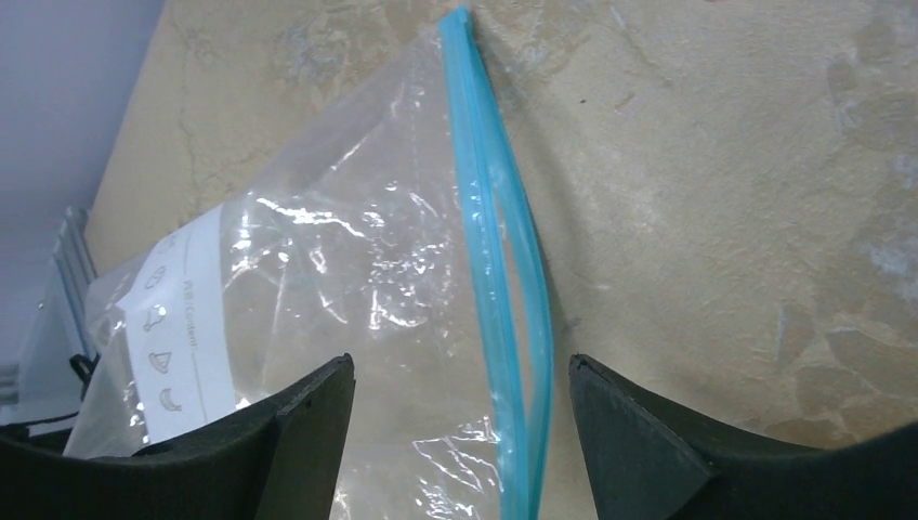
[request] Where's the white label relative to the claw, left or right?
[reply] left
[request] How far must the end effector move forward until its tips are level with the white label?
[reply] 3.0 cm
